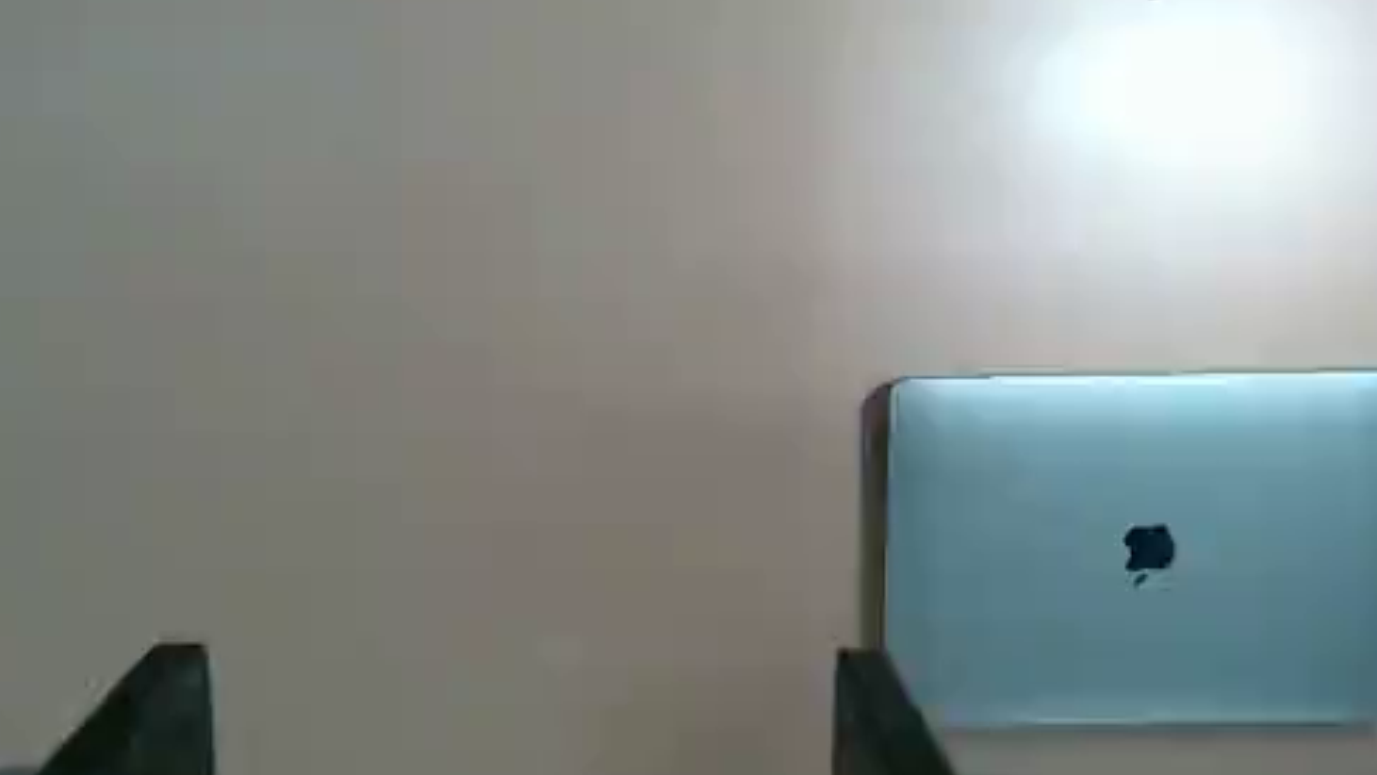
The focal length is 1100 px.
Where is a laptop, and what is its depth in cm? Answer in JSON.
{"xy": [1121, 550], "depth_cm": 62.7}
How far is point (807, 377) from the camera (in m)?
0.626
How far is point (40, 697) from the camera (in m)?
0.656
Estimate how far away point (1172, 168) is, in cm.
60.9
